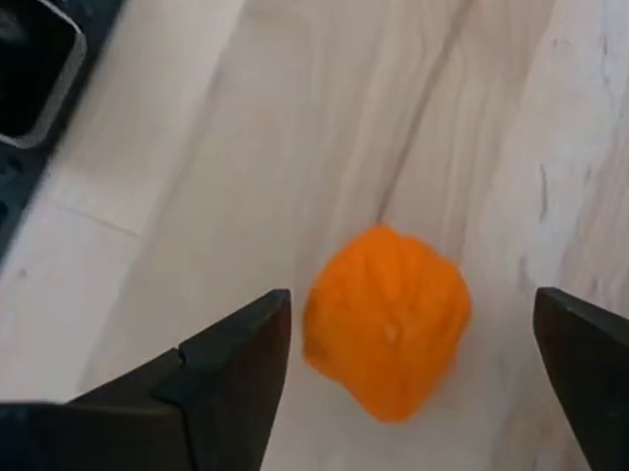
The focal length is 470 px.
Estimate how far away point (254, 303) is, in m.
0.10
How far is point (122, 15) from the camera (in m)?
0.16
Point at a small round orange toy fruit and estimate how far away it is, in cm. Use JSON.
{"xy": [387, 306], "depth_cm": 9.8}
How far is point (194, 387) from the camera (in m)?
0.06
